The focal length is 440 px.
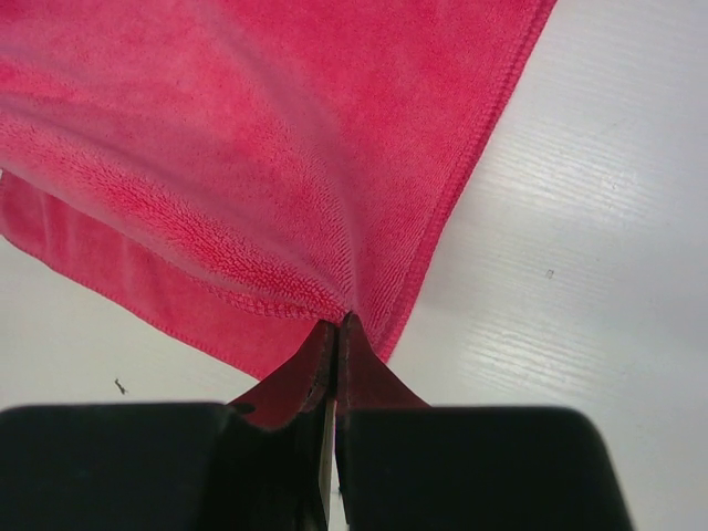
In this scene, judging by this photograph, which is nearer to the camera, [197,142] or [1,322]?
[197,142]

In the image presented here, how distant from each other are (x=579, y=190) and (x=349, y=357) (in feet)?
0.602

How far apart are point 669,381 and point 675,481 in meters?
0.060

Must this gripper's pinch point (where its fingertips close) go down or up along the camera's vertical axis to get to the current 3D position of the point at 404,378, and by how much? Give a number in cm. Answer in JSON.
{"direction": "down", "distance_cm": 4.8}

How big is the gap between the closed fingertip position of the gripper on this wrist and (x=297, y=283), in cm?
2.1

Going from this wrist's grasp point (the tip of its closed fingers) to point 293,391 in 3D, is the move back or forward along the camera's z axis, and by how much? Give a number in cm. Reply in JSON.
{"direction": "back", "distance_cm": 6.6}

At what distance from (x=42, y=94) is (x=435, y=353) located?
0.850ft

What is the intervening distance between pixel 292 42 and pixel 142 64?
0.285ft

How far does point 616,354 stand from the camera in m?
0.238

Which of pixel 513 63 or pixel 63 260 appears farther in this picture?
pixel 63 260

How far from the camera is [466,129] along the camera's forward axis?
0.742 ft

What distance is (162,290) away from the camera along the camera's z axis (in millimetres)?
287

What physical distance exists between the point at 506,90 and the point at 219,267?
0.547 ft

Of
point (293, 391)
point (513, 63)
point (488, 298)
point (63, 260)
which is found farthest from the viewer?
point (63, 260)

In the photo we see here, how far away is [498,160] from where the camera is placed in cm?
23.3

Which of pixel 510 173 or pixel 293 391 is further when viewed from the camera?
pixel 510 173

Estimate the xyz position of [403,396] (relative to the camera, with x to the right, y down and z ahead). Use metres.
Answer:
(0.009, 0.024, 0.081)

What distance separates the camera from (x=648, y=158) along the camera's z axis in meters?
0.218

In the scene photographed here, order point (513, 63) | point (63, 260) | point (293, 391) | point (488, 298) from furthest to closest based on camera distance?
point (63, 260) > point (488, 298) > point (513, 63) > point (293, 391)

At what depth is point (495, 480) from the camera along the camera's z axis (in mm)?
30

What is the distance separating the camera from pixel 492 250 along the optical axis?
0.242m

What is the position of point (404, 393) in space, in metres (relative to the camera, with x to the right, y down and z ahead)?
(0.009, 0.024, 0.083)

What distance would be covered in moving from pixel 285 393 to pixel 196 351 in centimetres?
23.3

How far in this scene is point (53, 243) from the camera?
0.297 metres

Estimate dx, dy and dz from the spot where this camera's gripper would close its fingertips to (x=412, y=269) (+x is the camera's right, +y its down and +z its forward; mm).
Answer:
(35, -19, 87)

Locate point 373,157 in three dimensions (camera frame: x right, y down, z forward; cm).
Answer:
(0.9, -5.9, 23.1)

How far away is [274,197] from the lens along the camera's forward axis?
7.92 inches
